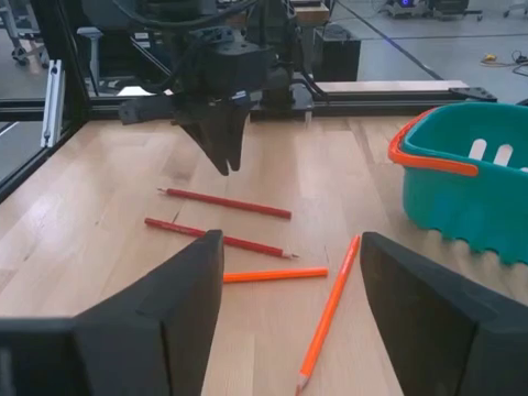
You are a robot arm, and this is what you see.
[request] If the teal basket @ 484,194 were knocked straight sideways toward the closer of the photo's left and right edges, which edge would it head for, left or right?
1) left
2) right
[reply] 2)
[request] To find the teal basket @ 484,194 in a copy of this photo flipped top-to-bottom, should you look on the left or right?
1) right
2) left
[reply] 1)
